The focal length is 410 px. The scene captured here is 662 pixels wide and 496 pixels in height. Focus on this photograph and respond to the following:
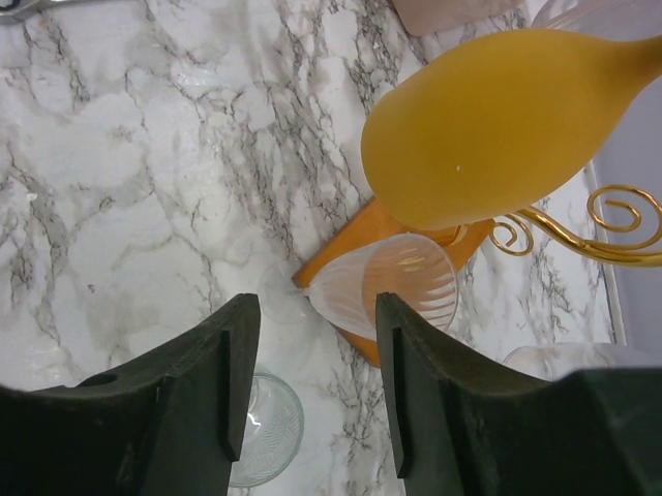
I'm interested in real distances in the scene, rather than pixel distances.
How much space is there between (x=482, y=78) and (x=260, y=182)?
0.855 feet

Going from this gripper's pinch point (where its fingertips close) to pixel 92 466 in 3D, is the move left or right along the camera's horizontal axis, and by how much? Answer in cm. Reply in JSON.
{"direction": "left", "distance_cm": 2.6}

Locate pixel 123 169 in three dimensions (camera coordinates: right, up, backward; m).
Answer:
(-0.175, 0.067, -0.336)

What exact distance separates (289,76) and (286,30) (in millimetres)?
49

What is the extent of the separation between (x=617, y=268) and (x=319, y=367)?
17.57 inches

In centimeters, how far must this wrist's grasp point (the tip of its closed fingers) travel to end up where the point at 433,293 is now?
7.4

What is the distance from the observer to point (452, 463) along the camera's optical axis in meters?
0.06

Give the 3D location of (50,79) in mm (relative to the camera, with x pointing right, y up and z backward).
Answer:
(-228, 138, -323)

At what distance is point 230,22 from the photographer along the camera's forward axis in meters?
0.38

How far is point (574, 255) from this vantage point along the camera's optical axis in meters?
0.53

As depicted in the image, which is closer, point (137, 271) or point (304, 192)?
point (137, 271)

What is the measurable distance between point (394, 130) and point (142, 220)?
24.4 centimetres

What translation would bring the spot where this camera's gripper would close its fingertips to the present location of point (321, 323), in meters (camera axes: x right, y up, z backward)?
(-0.006, -0.051, -0.238)

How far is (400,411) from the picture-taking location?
108 mm

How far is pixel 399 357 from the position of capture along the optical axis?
107 millimetres

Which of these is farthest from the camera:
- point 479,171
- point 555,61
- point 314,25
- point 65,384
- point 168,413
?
point 314,25

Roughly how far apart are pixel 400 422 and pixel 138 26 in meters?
0.39

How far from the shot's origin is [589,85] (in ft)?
0.43

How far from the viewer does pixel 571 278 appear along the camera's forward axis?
51.9 cm

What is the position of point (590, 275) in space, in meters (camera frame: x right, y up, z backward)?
(0.340, -0.033, -0.533)

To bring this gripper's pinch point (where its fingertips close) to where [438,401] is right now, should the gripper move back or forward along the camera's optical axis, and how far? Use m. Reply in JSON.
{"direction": "back", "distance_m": 0.080}

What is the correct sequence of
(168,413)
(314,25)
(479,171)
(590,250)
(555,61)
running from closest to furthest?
(168,413) < (555,61) < (479,171) < (590,250) < (314,25)

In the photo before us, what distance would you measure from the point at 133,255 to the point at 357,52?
30.5 cm

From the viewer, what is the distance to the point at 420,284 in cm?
19.9

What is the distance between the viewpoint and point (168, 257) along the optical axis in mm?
342

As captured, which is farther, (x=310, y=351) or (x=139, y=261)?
(x=310, y=351)
